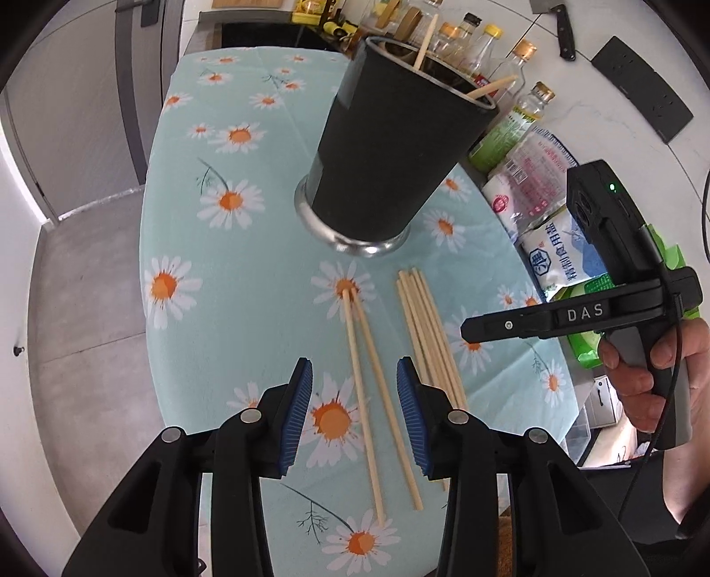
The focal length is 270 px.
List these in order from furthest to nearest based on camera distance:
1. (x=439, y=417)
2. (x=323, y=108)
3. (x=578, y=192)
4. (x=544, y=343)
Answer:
(x=323, y=108), (x=544, y=343), (x=578, y=192), (x=439, y=417)

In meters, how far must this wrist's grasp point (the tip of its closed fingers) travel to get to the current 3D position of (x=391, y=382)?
0.085

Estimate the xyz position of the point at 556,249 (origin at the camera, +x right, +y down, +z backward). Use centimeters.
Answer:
(27.6, -6.6, -30.2)

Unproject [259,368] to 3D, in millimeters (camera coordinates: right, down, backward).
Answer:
(-67, 49, -176)

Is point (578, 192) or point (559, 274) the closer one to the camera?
point (578, 192)

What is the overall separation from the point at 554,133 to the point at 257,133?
0.449 m

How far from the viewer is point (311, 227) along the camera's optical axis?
23.3 cm

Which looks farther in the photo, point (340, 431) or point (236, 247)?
point (236, 247)

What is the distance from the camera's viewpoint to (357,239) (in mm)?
235

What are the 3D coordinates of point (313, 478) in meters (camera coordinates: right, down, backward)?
(-0.030, 0.124, -0.156)

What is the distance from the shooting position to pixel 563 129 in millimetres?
283

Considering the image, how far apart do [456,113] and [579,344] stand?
0.379 meters

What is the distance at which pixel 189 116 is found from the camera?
244mm

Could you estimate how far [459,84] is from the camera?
159mm

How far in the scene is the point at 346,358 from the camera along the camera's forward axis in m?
0.201

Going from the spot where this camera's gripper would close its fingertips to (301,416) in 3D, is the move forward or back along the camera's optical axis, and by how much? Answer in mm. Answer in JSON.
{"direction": "back", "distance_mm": 35}

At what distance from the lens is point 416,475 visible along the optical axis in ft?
0.587

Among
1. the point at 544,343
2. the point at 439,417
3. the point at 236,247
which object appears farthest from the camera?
the point at 544,343

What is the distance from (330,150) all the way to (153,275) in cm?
16.5

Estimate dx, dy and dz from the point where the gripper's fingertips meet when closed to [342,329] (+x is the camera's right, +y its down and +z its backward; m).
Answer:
(-0.010, -0.010, -0.078)

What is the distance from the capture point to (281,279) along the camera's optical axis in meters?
0.207

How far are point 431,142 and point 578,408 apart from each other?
0.401 m

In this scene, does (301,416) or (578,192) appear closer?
(301,416)

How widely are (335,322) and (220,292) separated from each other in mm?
91

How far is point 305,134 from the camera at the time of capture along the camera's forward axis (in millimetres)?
289

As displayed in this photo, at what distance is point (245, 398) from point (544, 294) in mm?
392

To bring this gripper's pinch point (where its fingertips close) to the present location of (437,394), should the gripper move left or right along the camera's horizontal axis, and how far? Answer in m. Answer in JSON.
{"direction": "right", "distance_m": 0.029}
